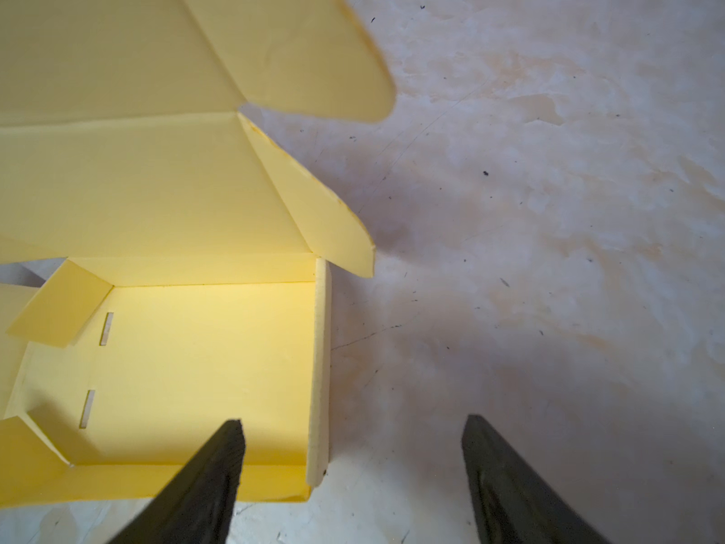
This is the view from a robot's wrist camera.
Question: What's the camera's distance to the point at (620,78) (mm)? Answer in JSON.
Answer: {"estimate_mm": 251}

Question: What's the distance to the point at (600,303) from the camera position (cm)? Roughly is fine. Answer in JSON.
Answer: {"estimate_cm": 20}

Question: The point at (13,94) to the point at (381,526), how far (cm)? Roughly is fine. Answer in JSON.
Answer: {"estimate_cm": 21}

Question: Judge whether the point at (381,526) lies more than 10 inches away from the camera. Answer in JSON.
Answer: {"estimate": false}

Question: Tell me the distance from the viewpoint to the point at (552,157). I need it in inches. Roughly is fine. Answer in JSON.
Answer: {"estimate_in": 9}

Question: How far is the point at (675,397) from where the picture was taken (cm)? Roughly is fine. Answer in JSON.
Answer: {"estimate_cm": 18}

